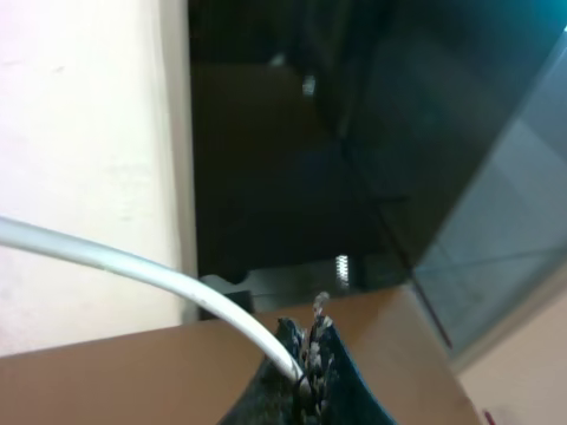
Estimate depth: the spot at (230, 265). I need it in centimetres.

About 60.8 centimetres

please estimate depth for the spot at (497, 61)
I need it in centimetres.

About 44.2 centimetres

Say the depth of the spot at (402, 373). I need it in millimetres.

About 595 millimetres

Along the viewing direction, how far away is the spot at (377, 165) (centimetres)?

About 53.1 centimetres

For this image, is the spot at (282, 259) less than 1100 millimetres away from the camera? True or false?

True

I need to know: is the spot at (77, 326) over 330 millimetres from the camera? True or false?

True

